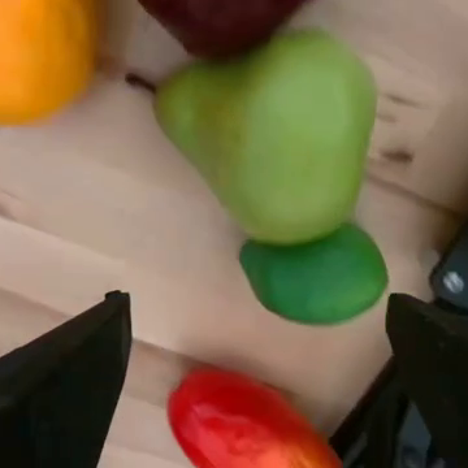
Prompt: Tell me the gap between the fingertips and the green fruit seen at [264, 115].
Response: 61 millimeters.

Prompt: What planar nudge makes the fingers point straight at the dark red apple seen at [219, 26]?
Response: Left: 12 millimeters and up: 71 millimeters.

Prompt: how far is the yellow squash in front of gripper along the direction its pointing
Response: 55 millimeters.

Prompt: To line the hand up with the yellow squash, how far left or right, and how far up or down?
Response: Left: 80 millimeters and up: 66 millimeters.

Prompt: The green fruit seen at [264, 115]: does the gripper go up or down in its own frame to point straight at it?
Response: Up.

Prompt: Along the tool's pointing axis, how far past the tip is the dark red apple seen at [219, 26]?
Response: 51 millimeters.

